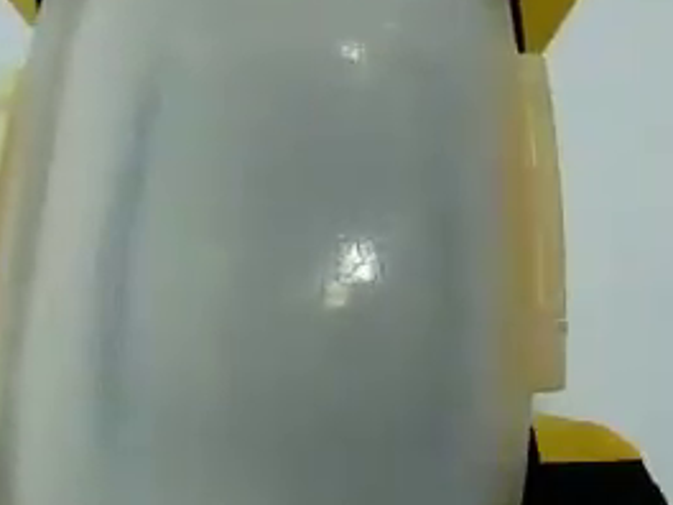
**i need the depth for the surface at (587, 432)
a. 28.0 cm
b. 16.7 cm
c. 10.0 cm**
c.

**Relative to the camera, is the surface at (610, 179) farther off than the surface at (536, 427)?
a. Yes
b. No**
a.

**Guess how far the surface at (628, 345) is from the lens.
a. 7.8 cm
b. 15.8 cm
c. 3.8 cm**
b.

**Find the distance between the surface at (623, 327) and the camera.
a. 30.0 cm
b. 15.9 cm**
b.

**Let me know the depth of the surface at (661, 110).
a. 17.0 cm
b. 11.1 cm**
a.

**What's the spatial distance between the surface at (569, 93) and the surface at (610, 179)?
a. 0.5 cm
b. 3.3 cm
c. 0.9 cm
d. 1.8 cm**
b.

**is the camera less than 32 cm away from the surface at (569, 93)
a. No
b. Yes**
b.

